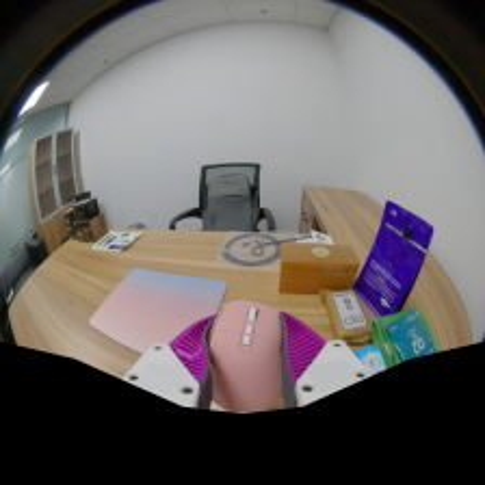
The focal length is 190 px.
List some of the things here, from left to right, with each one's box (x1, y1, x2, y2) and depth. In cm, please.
1. pink and blue mouse pad: [89, 268, 227, 353], 32.0 cm
2. wooden box: [89, 212, 108, 240], 60.8 cm
3. black office chair: [169, 162, 277, 232], 113.1 cm
4. wooden box: [279, 243, 359, 294], 32.0 cm
5. brown snack package: [318, 288, 372, 346], 21.7 cm
6. purple pouch bag: [353, 201, 433, 316], 24.7 cm
7. light blue packet: [355, 346, 385, 375], 18.1 cm

